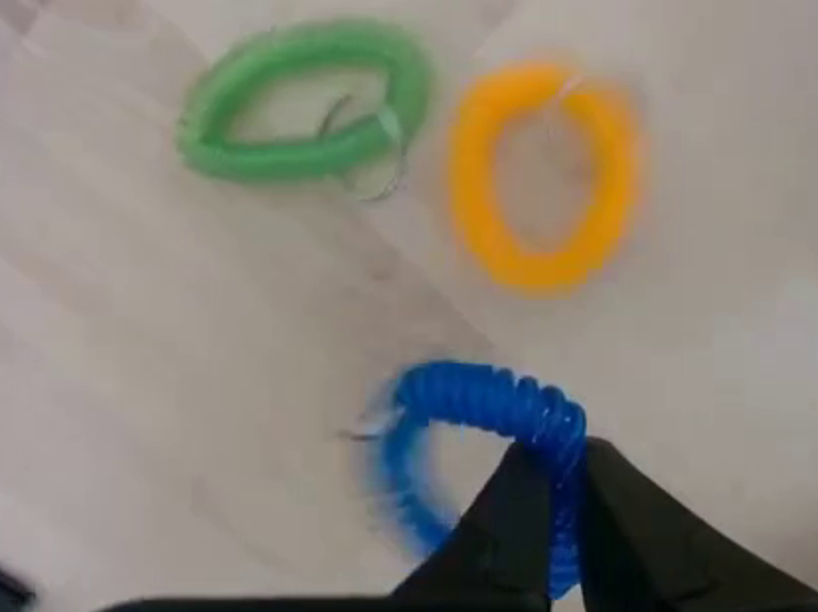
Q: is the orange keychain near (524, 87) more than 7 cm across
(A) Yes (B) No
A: (B) No
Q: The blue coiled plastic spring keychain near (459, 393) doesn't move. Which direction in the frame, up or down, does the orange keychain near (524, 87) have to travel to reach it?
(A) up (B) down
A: (B) down
